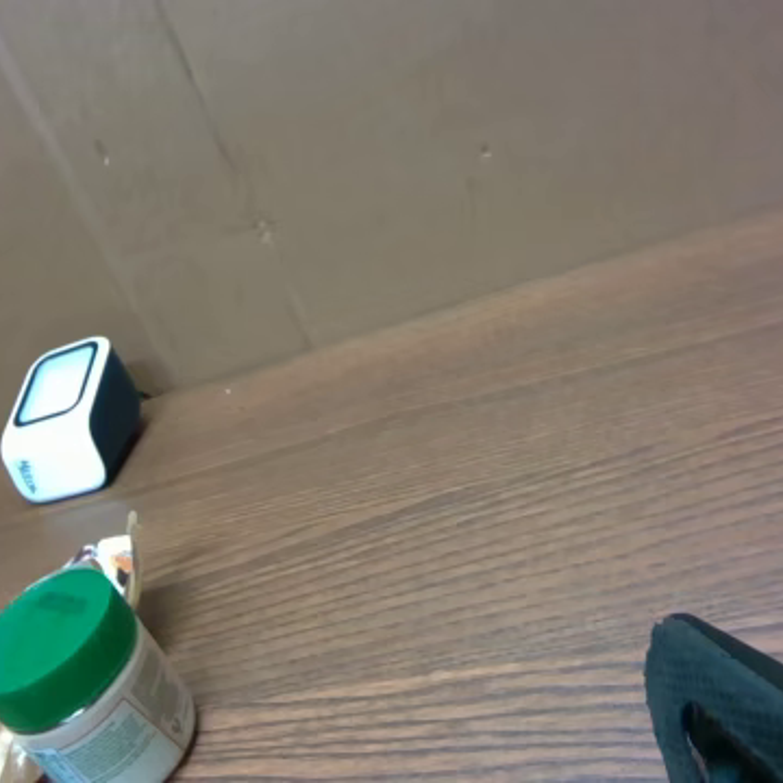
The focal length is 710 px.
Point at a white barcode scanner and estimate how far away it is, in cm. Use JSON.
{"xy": [72, 423], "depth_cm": 56.1}
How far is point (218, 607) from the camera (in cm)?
39.3
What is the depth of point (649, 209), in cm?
55.4
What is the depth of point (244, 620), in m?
0.375
